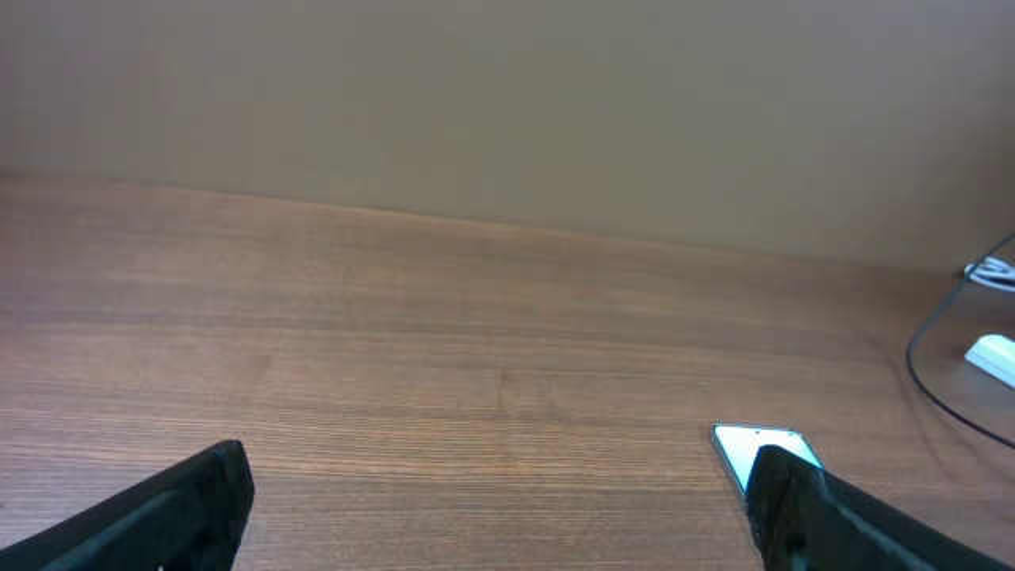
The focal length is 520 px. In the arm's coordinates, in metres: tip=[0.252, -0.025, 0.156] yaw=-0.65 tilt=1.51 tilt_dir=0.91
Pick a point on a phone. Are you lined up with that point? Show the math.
Phone: at (738, 438)
Going straight down, the gripper lands: below the picture
Offset right in the picture ≈ 0.192 m
Offset up in the picture ≈ 0.191 m
Picture right, in the arm's axes = (cos(yaw), sin(yaw)) = (cos(-0.65), sin(-0.65)) = (0.796, -0.605)
Picture up, in the arm's axes = (-sin(yaw), cos(yaw)) = (0.605, 0.796)
Move = offset right * picture right + offset up * picture up = 0.192 * (0.796, -0.605) + 0.191 * (0.605, 0.796) = (0.268, 0.036) m
Goal = tip + move = (0.252, -0.025) + (0.268, 0.036) = (0.520, 0.011) m
Length of the move = sqrt(0.268^2 + 0.036^2) = 0.270 m
Lined up (within 0.02 m)? 0.270 >= 0.02, so no
